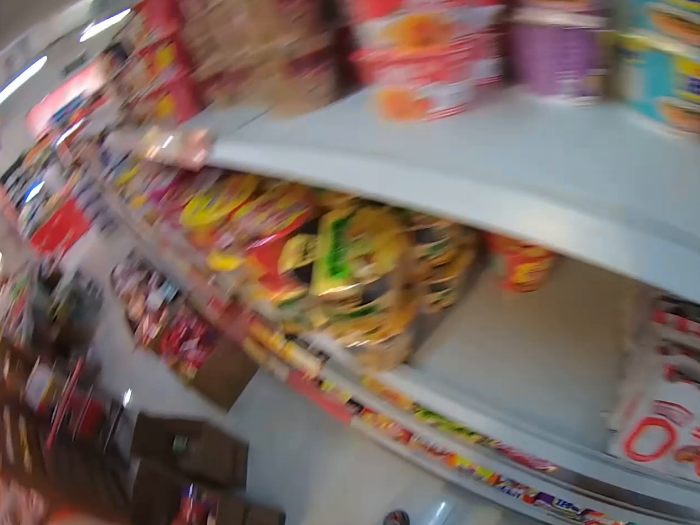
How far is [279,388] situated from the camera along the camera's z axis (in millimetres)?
1572

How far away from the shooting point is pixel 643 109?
25.2 cm

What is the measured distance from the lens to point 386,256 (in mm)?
373

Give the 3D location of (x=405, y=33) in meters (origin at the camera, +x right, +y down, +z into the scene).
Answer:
(0.043, -0.222, 0.273)

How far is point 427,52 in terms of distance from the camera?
28.5cm

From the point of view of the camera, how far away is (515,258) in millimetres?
525

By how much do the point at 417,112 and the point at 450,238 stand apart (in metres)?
0.206

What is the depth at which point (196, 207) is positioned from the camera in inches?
23.36

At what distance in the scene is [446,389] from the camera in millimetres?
468

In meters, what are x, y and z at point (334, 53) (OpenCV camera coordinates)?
(-0.033, -0.291, 0.413)

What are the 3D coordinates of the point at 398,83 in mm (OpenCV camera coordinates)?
(43, -182, 310)

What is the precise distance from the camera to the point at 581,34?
0.815 ft

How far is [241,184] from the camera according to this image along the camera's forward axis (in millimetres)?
625
